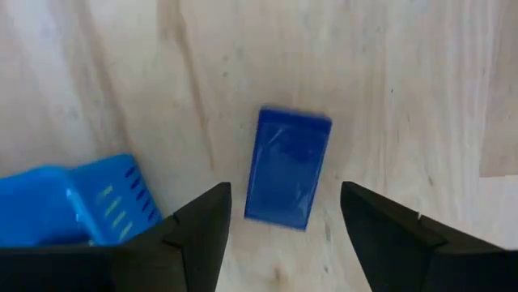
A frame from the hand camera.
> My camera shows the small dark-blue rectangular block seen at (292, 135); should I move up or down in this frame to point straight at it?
up
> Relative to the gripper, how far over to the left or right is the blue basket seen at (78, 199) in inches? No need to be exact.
left by 3 inches
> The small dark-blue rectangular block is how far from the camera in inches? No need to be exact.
5 inches
